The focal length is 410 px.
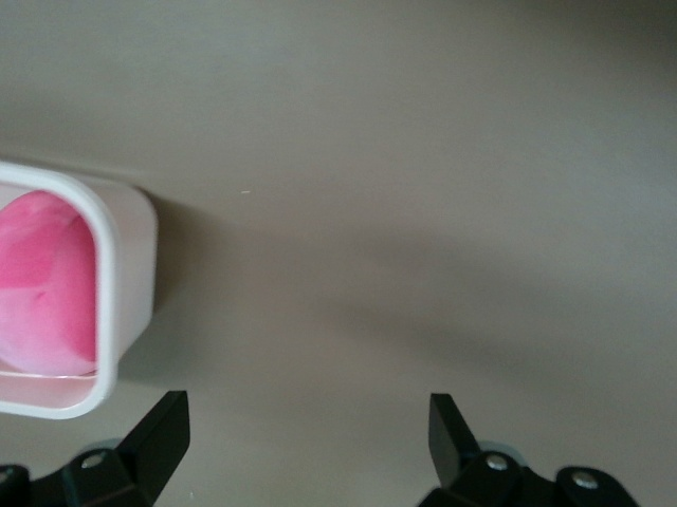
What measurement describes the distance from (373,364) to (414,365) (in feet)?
0.17

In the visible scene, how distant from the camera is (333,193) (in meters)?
0.47

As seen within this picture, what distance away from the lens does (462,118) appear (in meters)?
0.44

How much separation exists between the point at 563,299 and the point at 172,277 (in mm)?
477

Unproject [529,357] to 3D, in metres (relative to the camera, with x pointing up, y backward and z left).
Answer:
(-0.130, -0.517, -0.239)

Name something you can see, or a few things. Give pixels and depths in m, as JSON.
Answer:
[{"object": "toy", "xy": [41, 286], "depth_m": 0.382}, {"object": "box", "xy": [125, 263], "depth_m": 0.383}]

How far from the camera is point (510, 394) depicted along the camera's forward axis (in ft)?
1.75

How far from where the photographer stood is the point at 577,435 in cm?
54.6

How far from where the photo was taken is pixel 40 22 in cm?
42.9

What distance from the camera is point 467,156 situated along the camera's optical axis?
453mm

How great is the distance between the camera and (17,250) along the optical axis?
0.38 metres

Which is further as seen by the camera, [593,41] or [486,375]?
[486,375]

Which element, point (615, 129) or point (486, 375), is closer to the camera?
point (615, 129)

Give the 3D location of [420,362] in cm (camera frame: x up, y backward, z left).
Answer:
(-13.8, -52.3, -10.1)

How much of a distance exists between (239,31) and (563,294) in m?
0.47

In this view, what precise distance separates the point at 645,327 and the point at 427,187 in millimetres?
328

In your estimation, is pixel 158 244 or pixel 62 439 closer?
pixel 158 244

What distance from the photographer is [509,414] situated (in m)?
0.54
